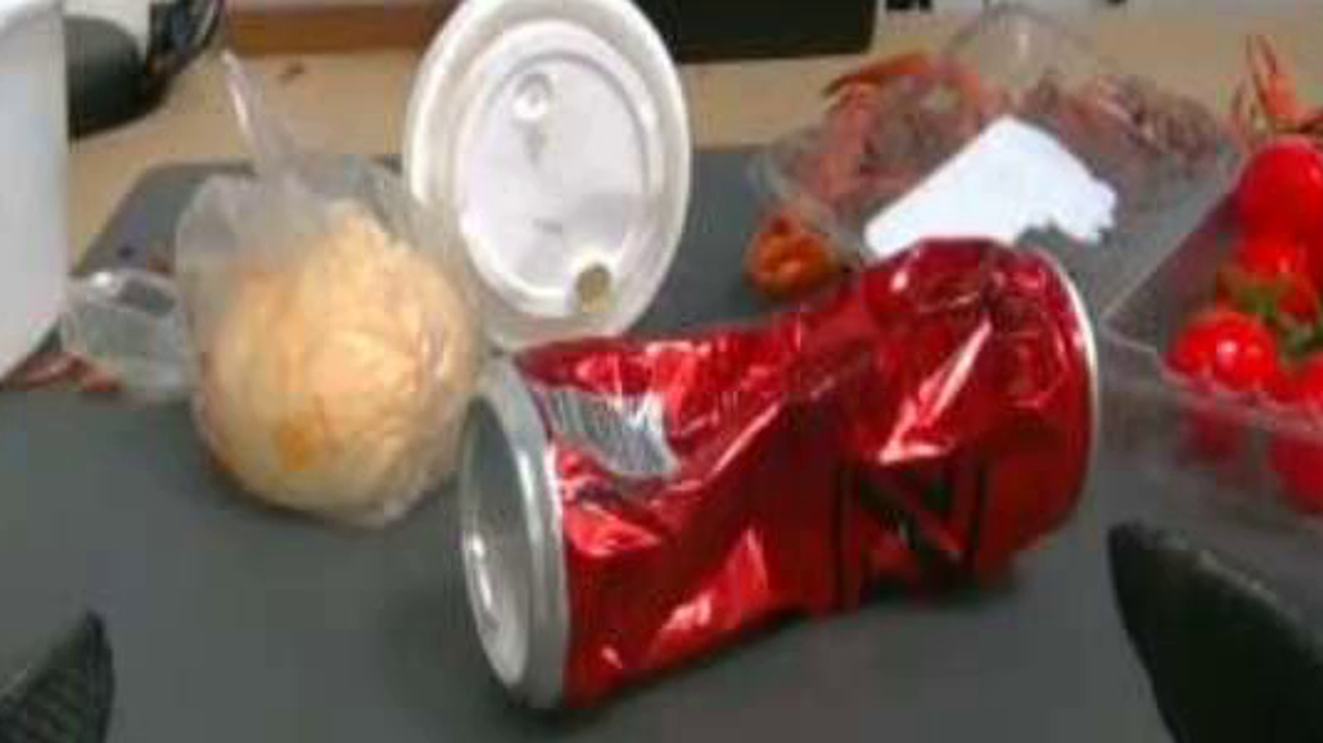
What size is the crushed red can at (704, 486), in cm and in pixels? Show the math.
Real span ≈ 14.0 cm
Opposite edges: (463, 552), (1097, 380)
Span in pixels = √((1097 − 463)² + (552 − 380)²) = 657 px
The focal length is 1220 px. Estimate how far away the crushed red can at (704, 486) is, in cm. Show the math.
Distance from the camera = focal length × real span ÷ span in pixels = 1220 × 14.0 ÷ 657 = 26.0 cm
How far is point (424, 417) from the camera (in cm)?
31.6
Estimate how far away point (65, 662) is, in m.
0.111
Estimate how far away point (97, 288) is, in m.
0.421
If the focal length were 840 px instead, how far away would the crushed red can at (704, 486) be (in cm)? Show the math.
Distance from the camera = focal length × real span ÷ span in pixels = 840 × 14.0 ÷ 657 = 17.9 cm
